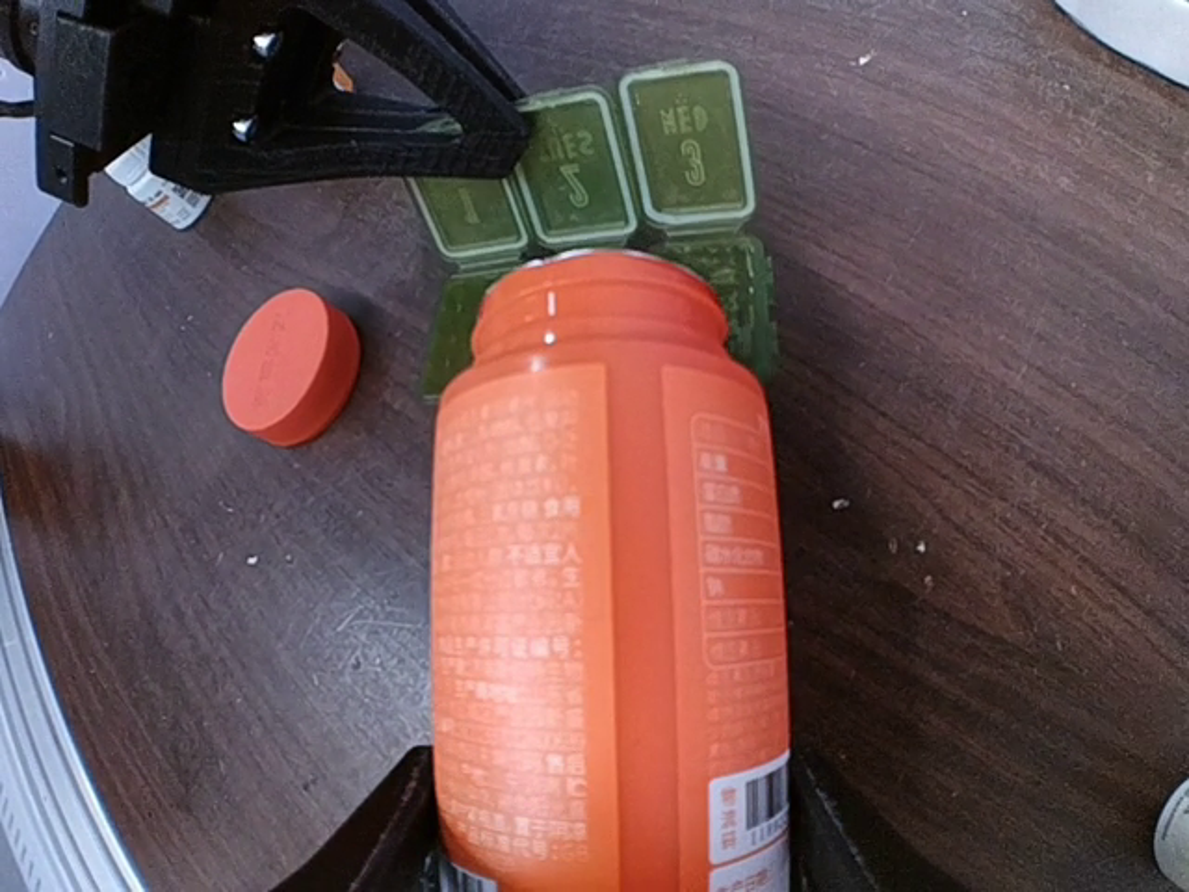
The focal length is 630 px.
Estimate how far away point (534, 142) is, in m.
0.134
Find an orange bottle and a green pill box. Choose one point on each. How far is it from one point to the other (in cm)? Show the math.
Orange bottle: at (614, 723), depth ~ 6.4 cm
Green pill box: at (682, 106), depth ~ 12.3 cm
Difference in the image plane ~ 10.4 cm
Depth difference = 12.3 - 6.4 = 5.9 cm
Distance = sqrt(difference in the image plane**2 + depth difference**2) = sqrt(10.4**2 + 5.9**2) = 12.0 cm
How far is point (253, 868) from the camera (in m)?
0.153
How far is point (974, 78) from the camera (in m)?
0.160
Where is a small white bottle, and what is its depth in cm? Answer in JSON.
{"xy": [179, 205], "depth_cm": 26.0}
